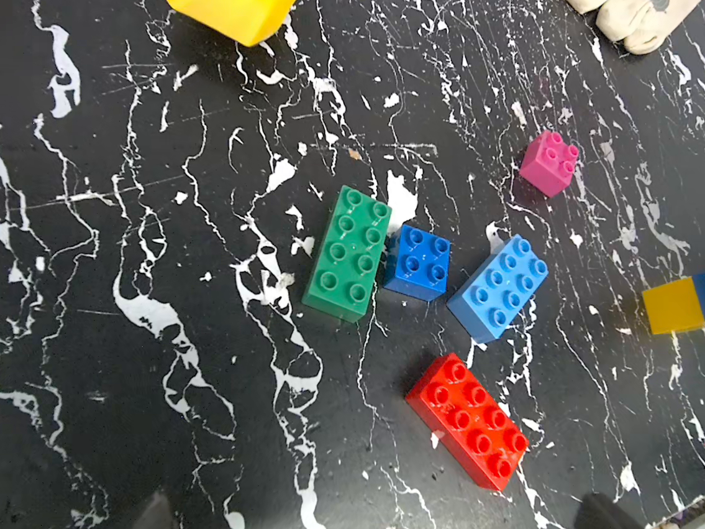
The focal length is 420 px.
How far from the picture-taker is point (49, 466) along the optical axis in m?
0.171

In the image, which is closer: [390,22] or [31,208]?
[31,208]

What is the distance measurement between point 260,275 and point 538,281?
0.167 metres

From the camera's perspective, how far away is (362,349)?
22.6 centimetres

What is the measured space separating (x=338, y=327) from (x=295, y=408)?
4.5cm

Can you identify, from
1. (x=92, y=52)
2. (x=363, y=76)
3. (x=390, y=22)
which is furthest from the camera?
(x=390, y=22)

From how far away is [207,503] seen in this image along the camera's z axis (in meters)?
0.182

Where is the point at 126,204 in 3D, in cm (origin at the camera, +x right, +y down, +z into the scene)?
(-11.1, -2.7, 21.3)

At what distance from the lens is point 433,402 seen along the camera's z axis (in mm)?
206

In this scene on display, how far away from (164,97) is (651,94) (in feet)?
1.421

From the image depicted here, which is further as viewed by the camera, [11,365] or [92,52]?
[92,52]

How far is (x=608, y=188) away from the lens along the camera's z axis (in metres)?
0.333

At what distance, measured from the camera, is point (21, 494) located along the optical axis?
166mm

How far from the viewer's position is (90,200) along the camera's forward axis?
209 mm

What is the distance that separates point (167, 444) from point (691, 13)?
0.663m

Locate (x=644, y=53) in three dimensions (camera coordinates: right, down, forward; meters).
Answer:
(0.289, -0.194, 0.402)

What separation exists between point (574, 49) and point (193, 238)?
369 mm

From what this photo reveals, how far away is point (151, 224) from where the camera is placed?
214 mm

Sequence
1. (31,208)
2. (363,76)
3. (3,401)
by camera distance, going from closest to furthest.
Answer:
(3,401) → (31,208) → (363,76)

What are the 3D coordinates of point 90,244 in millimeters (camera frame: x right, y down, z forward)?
(-122, -8, 202)

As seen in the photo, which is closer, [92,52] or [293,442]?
[293,442]

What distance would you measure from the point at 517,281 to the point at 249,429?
0.560 feet

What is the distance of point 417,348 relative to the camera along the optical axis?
0.237 meters
